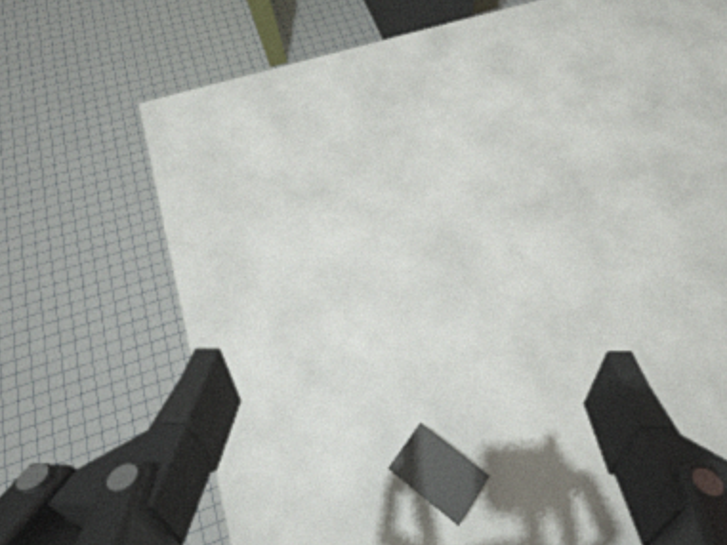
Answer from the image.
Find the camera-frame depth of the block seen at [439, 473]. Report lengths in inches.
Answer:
12.0 in
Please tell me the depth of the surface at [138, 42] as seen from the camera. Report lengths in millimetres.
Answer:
1520 mm
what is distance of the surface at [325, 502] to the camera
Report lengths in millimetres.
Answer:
335 mm
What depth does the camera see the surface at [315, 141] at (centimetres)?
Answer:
47.2 cm
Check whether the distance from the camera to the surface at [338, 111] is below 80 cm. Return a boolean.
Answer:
true
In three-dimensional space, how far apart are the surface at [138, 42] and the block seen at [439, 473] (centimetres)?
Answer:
169.3 cm
